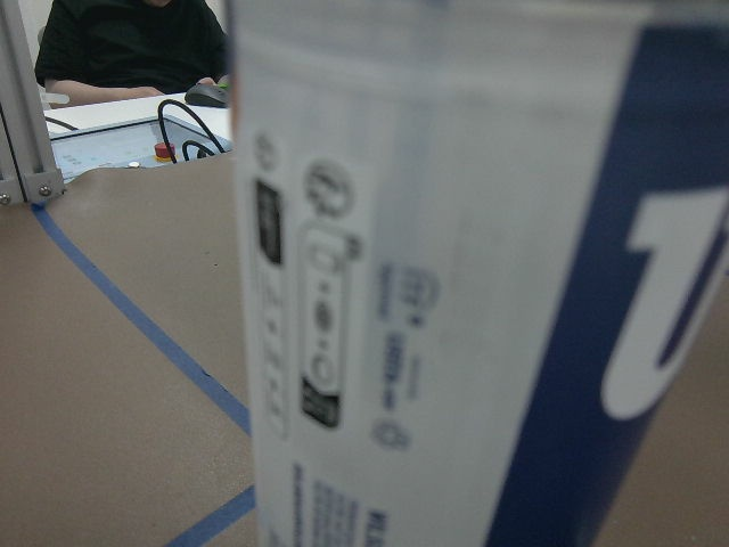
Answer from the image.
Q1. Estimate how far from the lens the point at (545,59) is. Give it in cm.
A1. Roughly 7.6 cm.

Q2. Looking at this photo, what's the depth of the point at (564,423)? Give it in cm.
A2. Close to 8.6 cm.

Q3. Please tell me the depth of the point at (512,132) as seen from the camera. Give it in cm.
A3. That's 7.7 cm.

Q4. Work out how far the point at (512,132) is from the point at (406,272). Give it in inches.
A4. Best guess: 1.0 in.

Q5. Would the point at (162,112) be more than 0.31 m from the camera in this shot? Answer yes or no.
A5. Yes.

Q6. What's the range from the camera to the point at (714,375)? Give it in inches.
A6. The camera is 13.0 in from the point at (714,375).

